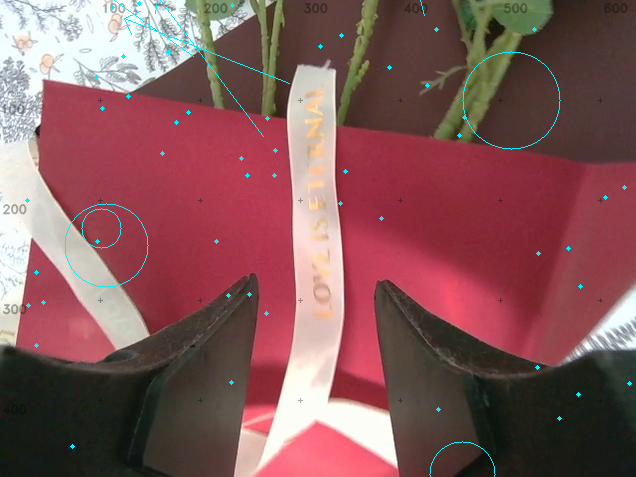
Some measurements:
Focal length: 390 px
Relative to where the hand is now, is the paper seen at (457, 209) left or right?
right
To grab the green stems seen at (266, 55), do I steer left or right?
left
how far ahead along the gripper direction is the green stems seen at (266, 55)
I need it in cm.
14.3
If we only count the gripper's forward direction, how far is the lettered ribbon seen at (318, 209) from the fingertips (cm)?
4.6
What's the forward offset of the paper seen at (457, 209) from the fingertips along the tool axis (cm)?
3.2
